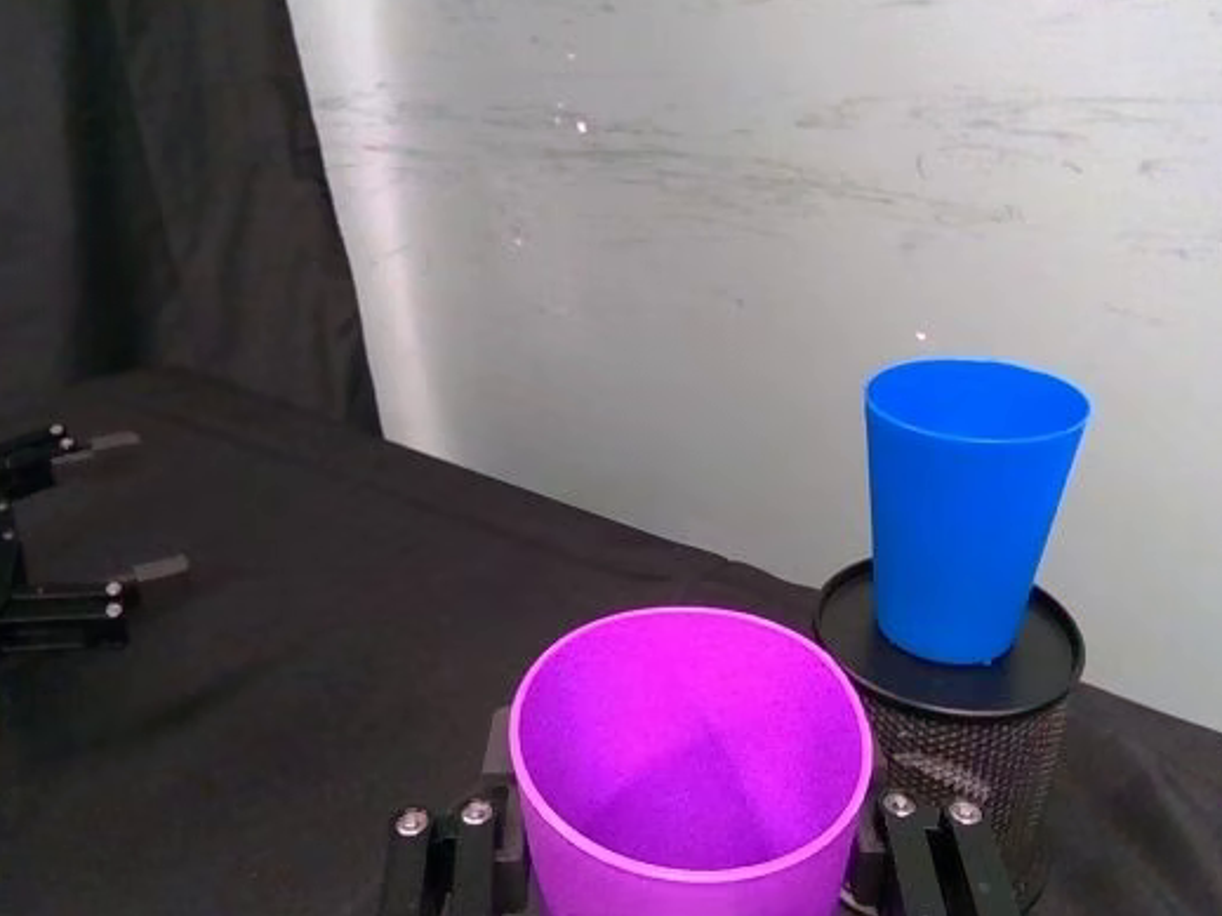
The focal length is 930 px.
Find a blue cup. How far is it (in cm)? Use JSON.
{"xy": [940, 559], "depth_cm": 26.9}
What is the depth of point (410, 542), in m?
0.542
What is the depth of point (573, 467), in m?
0.992
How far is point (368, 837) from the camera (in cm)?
35.4
